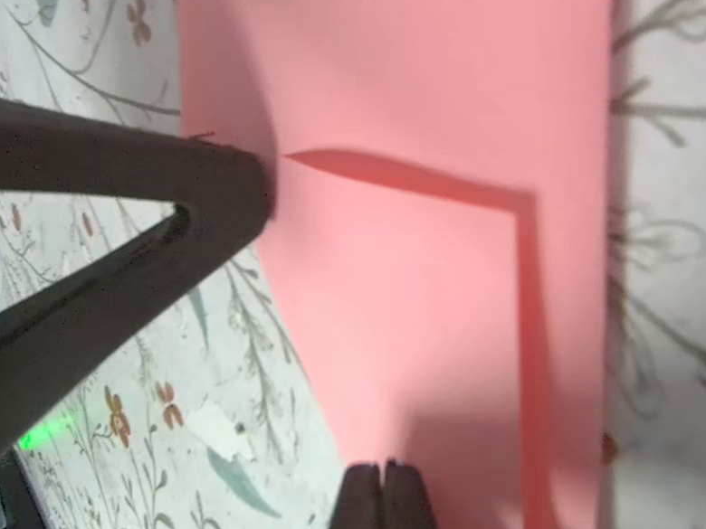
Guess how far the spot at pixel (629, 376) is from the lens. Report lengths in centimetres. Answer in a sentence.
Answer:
The spot at pixel (629, 376) has a depth from the camera of 7.9 centimeters.
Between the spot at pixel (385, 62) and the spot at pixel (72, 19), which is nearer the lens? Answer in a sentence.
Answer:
Depth-wise, of the spot at pixel (72, 19) and the spot at pixel (385, 62), the nearer is the spot at pixel (385, 62).
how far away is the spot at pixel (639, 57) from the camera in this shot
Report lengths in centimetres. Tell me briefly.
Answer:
The spot at pixel (639, 57) sits 6.5 centimeters from the camera.
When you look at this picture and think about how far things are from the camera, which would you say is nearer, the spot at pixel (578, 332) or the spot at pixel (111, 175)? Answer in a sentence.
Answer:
Between the spot at pixel (111, 175) and the spot at pixel (578, 332), the nearer to the camera turns out to be the spot at pixel (578, 332).
